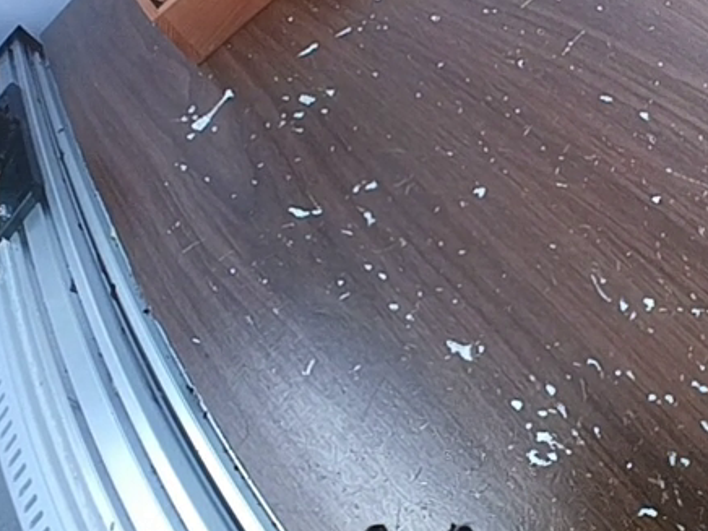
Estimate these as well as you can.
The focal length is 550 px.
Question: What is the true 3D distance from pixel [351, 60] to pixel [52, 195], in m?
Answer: About 0.240 meters, straight-line.

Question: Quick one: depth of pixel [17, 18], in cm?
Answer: It's roughly 52.6 centimeters from the lens.

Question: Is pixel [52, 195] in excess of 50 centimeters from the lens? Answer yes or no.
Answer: no

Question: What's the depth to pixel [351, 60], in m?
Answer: Approximately 0.281 meters.

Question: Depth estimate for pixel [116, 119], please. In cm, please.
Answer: Close to 35.8 centimeters.

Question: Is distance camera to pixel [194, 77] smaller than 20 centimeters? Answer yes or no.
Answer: no

